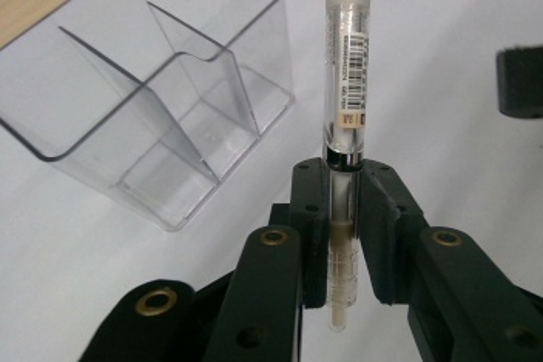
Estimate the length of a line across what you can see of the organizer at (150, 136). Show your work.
Real size ≈ 15.1 cm
Edge pixels: (1, 124), (284, 110)
Apparent size = sqrt((284 - 1)^2 + (124 - 110)^2) = 283 px
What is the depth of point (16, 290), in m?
0.20
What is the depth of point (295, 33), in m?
0.27
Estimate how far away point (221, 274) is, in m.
0.20
